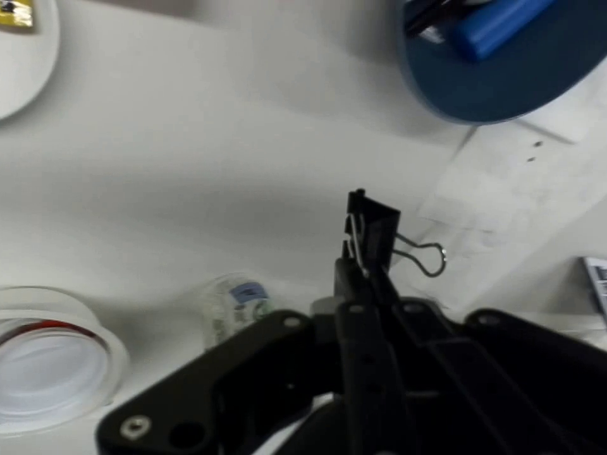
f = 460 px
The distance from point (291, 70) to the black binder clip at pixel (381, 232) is 18.3 cm.
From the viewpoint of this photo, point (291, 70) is 30.8 cm away.
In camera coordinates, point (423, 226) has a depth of 46.3 cm.
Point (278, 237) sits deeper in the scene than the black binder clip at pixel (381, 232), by 24.1 cm.
